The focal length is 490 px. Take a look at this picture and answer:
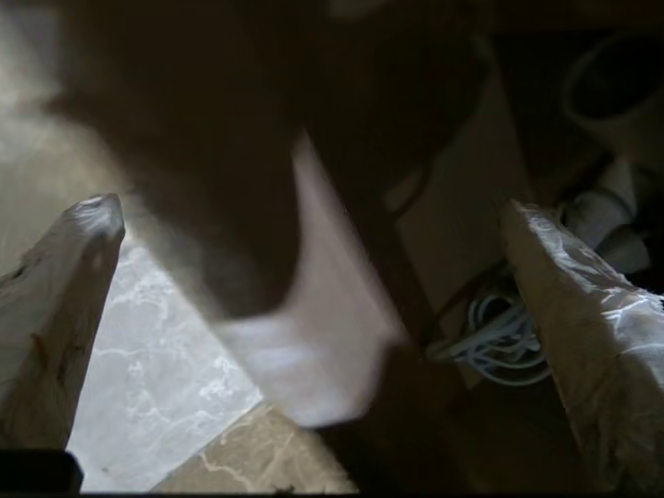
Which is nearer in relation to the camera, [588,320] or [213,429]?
[588,320]

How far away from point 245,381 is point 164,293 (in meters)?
0.145

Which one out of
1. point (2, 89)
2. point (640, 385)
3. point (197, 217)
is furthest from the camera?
point (197, 217)

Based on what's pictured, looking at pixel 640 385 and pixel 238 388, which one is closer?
pixel 640 385

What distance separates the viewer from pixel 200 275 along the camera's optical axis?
0.460 metres

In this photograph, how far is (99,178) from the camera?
1.256 feet

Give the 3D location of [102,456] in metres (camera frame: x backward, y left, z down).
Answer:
(-0.475, 0.234, 0.213)

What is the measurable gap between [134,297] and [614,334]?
0.422 meters

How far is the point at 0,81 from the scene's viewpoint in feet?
1.081

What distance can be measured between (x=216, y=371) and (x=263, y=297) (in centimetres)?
9.6

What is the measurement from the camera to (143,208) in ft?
1.342

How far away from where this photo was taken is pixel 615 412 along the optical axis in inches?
3.17

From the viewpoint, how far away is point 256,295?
0.496m

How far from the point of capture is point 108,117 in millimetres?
368

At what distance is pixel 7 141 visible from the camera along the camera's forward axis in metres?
0.344

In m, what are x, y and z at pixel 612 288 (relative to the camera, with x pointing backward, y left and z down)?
(-0.092, -0.050, 0.007)

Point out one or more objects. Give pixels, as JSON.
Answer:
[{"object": "white plastic hair dryer", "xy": [616, 97]}, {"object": "coiled white cord", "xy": [501, 341]}]

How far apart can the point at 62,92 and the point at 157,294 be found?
0.195 m
